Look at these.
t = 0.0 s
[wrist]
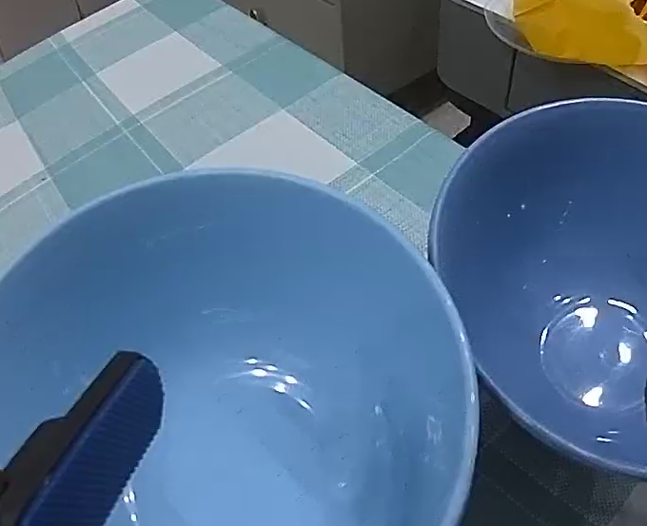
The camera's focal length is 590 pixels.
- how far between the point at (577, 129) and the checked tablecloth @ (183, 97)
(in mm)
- 272mm
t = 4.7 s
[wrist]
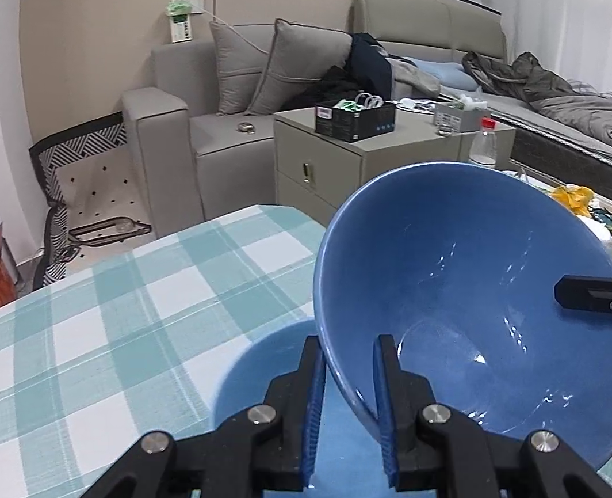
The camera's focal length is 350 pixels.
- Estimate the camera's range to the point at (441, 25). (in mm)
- 2137mm
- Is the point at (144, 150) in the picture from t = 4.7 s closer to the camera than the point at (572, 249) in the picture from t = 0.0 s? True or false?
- false
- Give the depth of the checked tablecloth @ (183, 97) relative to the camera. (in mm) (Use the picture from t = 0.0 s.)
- 394mm
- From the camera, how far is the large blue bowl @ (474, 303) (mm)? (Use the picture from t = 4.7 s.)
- 196mm
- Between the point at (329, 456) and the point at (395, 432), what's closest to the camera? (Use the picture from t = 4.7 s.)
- the point at (395, 432)
